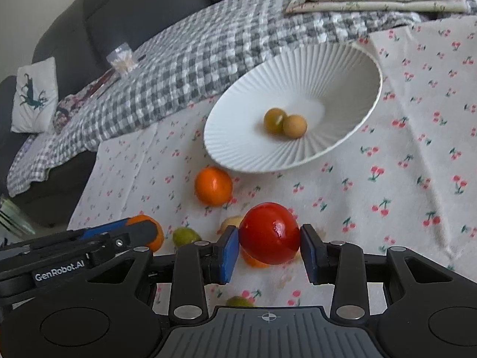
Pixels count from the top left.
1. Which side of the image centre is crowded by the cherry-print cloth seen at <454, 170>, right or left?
right
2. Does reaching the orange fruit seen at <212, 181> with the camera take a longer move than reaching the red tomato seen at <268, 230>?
yes
